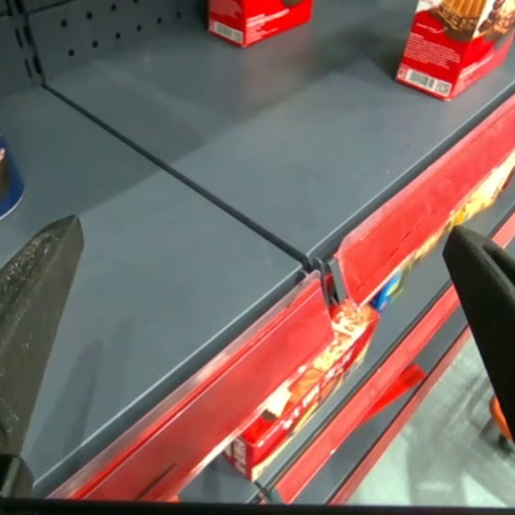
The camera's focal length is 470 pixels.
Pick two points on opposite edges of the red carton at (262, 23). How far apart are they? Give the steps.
True span ≈ 9.7 cm
Edge pixels: (209, 23), (302, 23)
Span in the image = 302 - 209 = 93 px
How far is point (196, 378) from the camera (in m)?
0.220
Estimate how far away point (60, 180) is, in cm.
31.3
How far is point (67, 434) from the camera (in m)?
0.199
